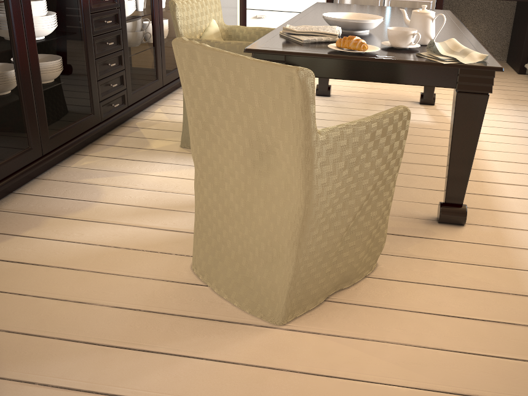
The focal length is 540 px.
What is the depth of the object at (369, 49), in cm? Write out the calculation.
Edge pixels: (328, 47), (380, 49)
Actual span: about 19.5 cm
Apparent span = sqrt((380 - 328)^2 + (49 - 47)^2) = 52 px
Distance = focal length * actual span / apparent span = 540 * 19.5 / 52 = 202.5 cm
